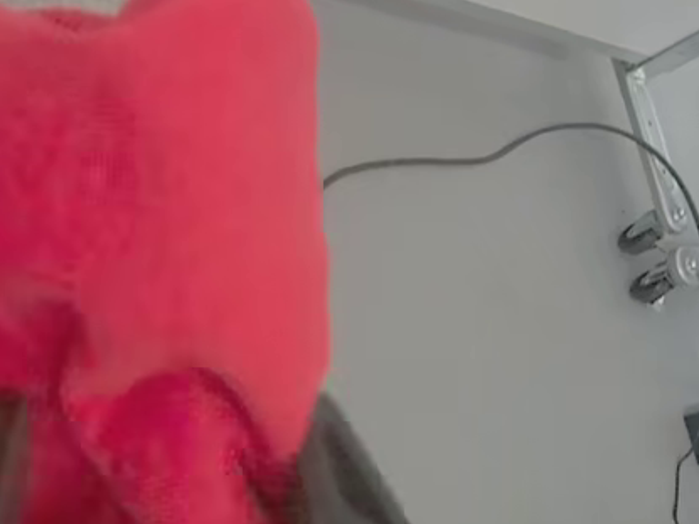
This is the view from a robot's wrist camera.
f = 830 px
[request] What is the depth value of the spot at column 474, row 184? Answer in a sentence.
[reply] The spot at column 474, row 184 sits 839 mm from the camera.
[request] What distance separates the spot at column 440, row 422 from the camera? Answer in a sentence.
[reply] By my estimate, the spot at column 440, row 422 is 714 mm from the camera.
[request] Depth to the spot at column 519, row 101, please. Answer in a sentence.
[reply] The spot at column 519, row 101 has a depth from the camera of 933 mm.
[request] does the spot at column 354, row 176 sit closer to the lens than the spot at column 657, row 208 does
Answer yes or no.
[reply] Yes
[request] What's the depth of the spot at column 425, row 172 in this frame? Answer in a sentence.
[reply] The distance between the lens and the spot at column 425, row 172 is 802 mm.
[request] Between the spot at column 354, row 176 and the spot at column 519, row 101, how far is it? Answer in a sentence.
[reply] As the crow flies, the spot at column 519, row 101 to the spot at column 354, row 176 is 268 mm.
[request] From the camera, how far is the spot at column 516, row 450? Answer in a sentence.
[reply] The estimated depth of the spot at column 516, row 450 from the camera is 761 mm.
